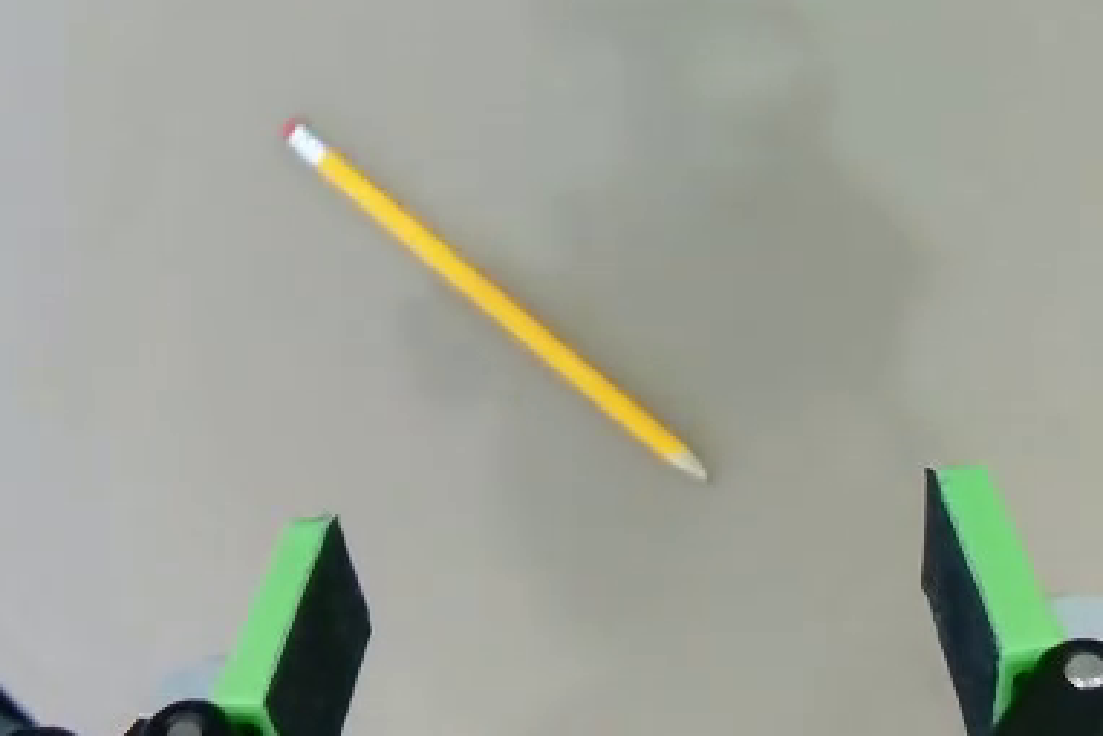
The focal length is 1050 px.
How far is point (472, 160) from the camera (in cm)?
34.1
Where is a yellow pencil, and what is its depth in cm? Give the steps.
Location: (307, 145)
Edges: (287, 129), (703, 477)
Size in pixels = √((703 − 287)² + (477 − 129)²) = 542 px
Real size ≈ 18.2 cm
Depth = focal length × real size / size in pixels = 1050 × 18.2 / 542 = 35.3 cm
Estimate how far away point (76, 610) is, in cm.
37.7
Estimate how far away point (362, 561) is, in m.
0.360
